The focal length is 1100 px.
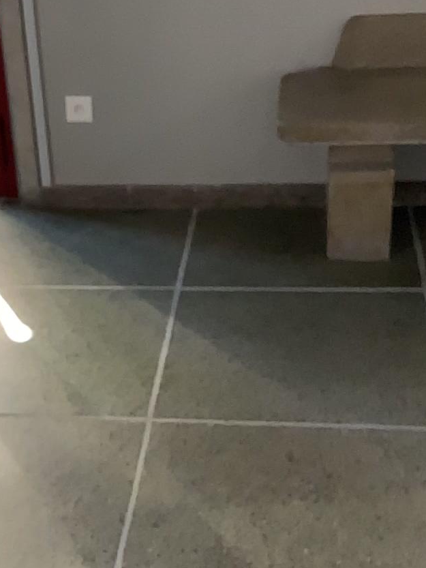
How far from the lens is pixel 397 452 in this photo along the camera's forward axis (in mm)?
2448

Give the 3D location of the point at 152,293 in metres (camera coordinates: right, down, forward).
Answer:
(-0.17, 0.03, 3.13)

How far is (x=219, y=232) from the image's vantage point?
11.5ft

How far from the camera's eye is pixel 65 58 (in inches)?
140

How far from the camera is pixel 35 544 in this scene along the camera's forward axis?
7.17 ft

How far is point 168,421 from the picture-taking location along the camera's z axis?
8.38 ft

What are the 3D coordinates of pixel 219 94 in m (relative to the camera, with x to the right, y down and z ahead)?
(0.02, -0.61, 3.55)

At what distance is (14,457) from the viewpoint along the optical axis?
2.45m

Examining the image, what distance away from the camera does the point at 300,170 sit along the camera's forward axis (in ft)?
12.0

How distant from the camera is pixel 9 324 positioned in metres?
2.98

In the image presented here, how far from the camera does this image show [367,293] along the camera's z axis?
10.2 ft
